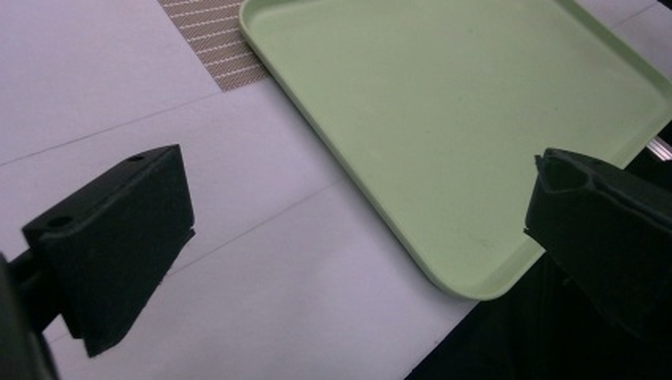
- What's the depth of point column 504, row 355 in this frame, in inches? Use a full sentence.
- The distance between the lens and point column 504, row 355 is 7.4in.
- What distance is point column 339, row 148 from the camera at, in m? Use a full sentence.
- Relative to the camera, point column 339, row 148 sits at a depth of 0.223m.
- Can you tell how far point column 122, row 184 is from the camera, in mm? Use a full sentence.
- Looking through the camera, point column 122, row 184 is about 67mm away.
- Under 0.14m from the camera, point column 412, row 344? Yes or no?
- no
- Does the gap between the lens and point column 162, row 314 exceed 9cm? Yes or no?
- yes
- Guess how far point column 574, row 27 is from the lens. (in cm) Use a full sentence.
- Seen from the camera, point column 574, row 27 lies at a depth of 38.4cm.
